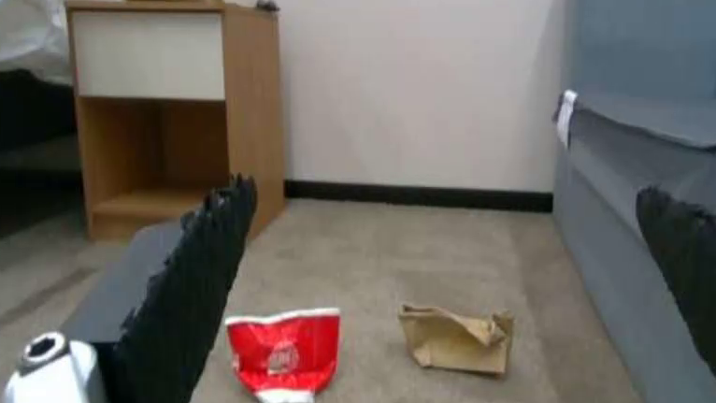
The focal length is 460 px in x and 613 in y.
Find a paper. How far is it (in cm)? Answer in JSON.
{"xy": [447, 340], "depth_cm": 73.4}
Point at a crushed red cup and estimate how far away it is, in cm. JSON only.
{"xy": [284, 352], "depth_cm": 66.9}
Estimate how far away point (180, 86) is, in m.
1.058
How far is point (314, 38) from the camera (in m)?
1.407
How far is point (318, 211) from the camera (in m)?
1.390
